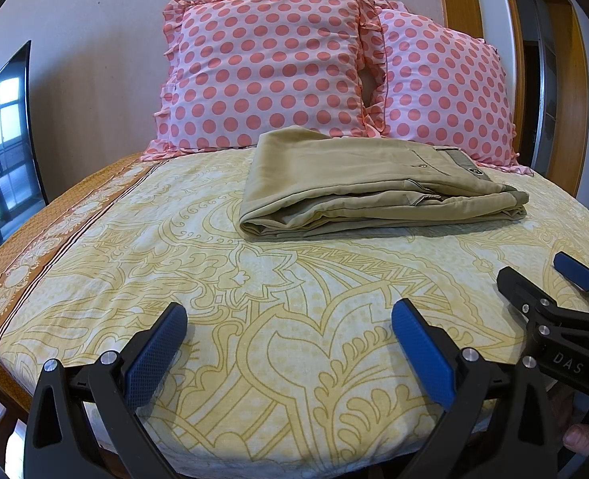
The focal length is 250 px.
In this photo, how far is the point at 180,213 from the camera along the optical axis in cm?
21.3

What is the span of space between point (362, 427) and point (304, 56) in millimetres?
544

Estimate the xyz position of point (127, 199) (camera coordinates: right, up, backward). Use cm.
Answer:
(-21.4, 5.0, -25.9)

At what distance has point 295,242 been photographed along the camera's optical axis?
0.561 feet

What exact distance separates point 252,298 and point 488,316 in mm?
138

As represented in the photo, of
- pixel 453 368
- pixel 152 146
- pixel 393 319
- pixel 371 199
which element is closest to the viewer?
pixel 453 368

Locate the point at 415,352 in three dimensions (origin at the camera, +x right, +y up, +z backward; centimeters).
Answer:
(4.9, -4.5, -8.3)

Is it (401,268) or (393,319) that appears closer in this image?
(393,319)

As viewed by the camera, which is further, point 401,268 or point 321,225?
point 321,225

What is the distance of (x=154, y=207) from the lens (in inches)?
9.02

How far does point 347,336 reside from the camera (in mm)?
107

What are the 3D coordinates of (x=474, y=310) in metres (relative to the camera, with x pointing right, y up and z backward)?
(0.105, -0.042, -0.110)

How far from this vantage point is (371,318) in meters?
0.115

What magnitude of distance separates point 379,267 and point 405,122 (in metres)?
0.433

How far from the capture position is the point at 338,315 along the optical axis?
118 millimetres

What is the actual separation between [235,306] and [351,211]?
0.331 feet

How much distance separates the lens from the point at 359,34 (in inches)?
16.45

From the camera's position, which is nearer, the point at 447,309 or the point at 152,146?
the point at 447,309

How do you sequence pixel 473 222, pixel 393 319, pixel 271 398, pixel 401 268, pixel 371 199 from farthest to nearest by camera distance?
1. pixel 473 222
2. pixel 371 199
3. pixel 401 268
4. pixel 393 319
5. pixel 271 398

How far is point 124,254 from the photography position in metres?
0.157

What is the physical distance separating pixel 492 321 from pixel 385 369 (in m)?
0.076

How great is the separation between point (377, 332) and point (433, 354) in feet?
0.128

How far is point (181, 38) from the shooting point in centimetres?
38.2
